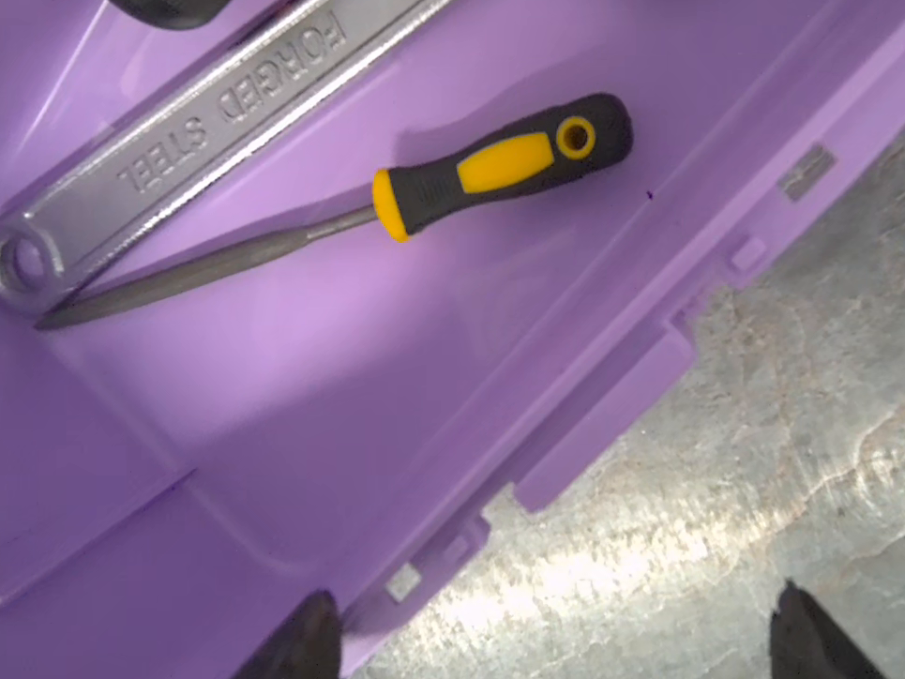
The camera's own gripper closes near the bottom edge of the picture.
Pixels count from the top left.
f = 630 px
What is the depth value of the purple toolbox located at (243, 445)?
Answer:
17.7 cm
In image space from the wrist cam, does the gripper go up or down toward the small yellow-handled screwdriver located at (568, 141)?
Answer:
up
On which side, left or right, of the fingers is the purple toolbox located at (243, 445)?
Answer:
left
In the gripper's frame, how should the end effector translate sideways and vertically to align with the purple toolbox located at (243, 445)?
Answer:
left: 8.7 cm; down: 3.1 cm
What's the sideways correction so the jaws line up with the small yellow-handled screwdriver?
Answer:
right: 0.3 cm
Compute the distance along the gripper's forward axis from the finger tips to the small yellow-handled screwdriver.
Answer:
7.1 cm
